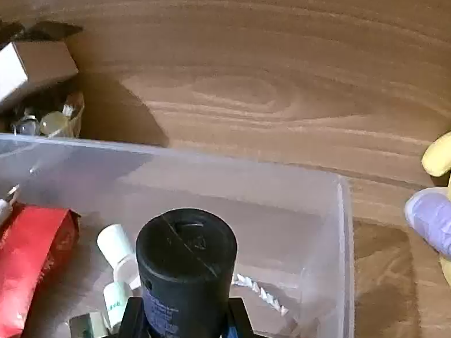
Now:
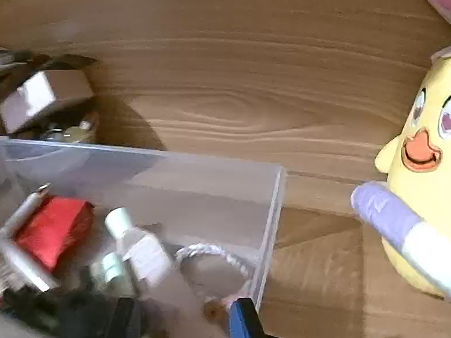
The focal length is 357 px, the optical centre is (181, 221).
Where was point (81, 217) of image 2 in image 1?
[64, 232]
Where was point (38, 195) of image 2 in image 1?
[6, 203]
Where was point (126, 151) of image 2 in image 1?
[121, 149]
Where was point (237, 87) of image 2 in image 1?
[261, 64]
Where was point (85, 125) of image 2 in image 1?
[68, 110]
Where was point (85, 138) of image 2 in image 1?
[67, 126]
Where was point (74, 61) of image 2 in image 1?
[54, 30]
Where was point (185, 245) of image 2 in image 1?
hidden
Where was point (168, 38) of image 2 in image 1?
[175, 0]
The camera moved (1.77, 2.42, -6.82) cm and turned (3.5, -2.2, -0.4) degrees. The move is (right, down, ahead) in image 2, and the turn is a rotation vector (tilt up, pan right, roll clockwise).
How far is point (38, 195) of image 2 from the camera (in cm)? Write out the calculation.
In image 1: (6, 203)
Lens distortion: too large to triangulate
Depth ≈ 28.4 cm
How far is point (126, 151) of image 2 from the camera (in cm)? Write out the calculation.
In image 1: (121, 149)
Lens distortion: small
Without the rotation = (121, 149) rotated by (-3.5, 2.2, 0.4) degrees = (136, 171)
Disparity in y = 171 − 151 = 20 px
Pixels from centre = 171 − 221 = -50 px
Depth = (focal length × move down − pixels from centre × move ahead) / disparity = (357 × 2.42 − (-50) × (-6.82)) / 20 = (863.94 − 341) / 20 = 522.94 / 20 = 26.1 cm
